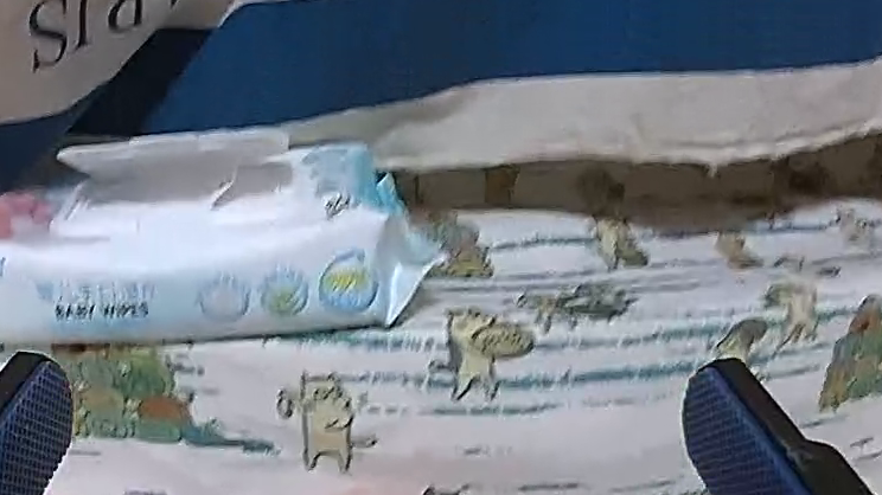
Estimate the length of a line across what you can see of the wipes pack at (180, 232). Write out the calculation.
Real size ~ 8.7 cm
Endpoints: (175, 135), (186, 341)
Size in the image = sqrt((186 - 175)**2 + (341 - 135)**2) = 206 px
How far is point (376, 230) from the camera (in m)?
0.293
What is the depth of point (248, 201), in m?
0.311
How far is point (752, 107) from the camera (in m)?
0.339
